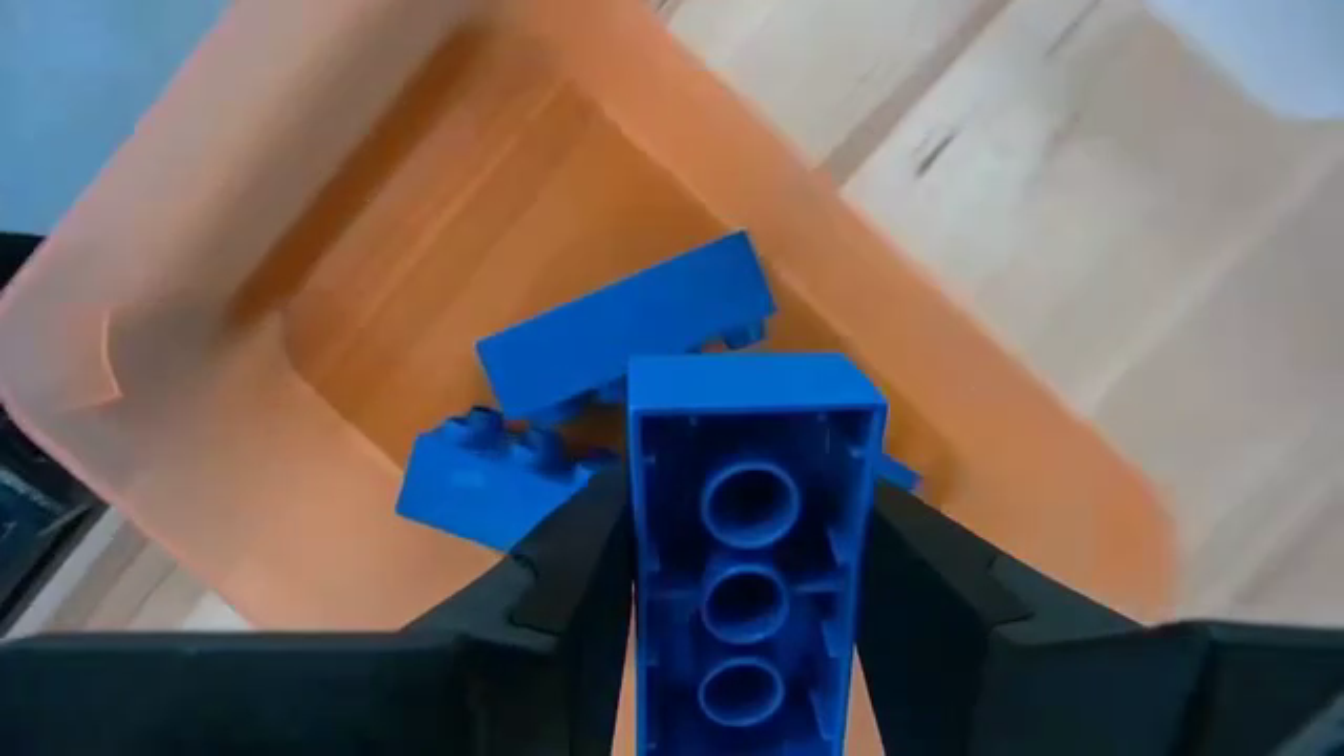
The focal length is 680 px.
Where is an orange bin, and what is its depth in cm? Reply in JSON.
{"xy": [404, 166], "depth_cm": 17.5}
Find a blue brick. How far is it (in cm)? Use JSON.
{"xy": [492, 475], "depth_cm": 15.1}
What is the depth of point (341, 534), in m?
0.159
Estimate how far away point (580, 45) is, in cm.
16.5
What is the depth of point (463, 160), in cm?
17.5
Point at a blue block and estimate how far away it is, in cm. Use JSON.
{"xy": [694, 303], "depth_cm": 14.5}
